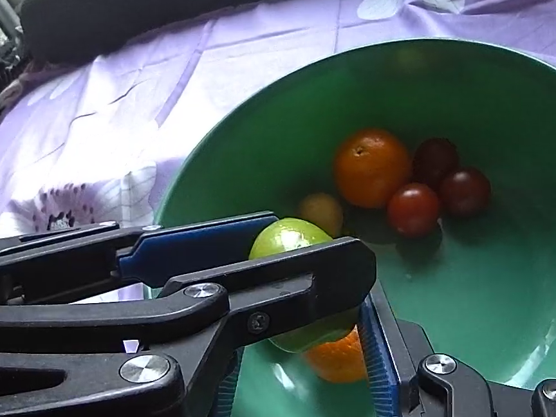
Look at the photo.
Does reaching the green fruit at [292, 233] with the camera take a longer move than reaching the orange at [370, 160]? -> No
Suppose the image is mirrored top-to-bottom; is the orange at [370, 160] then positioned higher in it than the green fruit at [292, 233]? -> No
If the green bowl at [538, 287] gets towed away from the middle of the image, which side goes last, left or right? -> Left
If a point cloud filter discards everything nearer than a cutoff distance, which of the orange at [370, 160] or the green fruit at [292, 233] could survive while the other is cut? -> The orange
